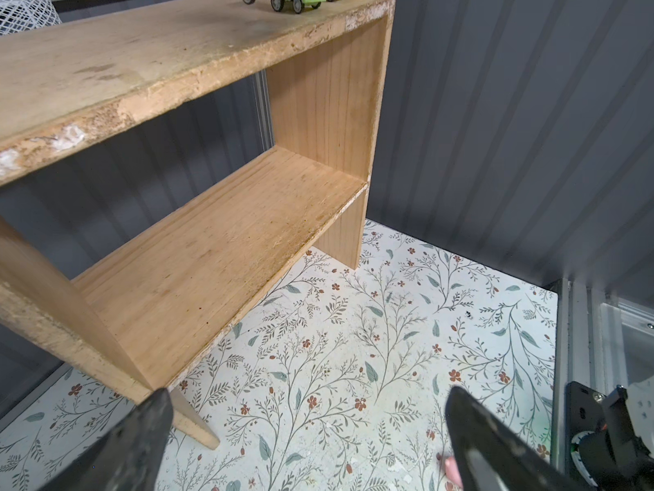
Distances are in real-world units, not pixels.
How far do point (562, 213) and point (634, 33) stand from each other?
25.1cm

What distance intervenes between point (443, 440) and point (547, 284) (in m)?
0.41

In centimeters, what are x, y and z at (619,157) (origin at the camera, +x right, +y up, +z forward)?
(42.7, 12.0, 43.5)

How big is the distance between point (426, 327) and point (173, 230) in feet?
1.48

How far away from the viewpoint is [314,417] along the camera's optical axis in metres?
0.42

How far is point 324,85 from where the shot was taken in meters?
0.39

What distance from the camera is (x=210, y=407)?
0.42m

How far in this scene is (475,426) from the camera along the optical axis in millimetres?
81

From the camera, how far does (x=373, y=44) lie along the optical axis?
1.050ft

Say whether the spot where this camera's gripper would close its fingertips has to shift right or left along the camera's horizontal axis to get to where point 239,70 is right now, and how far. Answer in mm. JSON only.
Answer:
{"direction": "left", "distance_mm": 50}

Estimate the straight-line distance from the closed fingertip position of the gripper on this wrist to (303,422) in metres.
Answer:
0.38

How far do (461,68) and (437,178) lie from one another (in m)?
0.19

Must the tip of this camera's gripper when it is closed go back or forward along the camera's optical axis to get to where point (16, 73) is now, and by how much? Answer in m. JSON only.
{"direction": "forward", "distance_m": 0.055}

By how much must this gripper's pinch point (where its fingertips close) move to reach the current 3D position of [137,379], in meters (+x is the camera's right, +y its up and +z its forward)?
(-0.151, -0.053, 0.125)

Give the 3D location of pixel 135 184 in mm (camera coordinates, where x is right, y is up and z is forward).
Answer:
(-353, 104, 481)

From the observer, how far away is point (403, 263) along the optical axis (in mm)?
616

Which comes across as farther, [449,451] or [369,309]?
[369,309]

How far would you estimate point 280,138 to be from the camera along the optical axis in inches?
19.74

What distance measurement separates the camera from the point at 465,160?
545mm

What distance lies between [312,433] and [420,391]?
181mm

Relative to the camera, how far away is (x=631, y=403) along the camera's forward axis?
31.2 cm

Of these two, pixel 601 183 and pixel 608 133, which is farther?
pixel 601 183

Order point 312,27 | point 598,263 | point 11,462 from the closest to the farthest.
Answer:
point 312,27, point 11,462, point 598,263

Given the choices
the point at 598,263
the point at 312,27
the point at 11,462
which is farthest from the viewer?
the point at 598,263

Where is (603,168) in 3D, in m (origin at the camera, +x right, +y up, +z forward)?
(0.419, 0.110, 0.452)

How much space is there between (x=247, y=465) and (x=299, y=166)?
1.412 ft
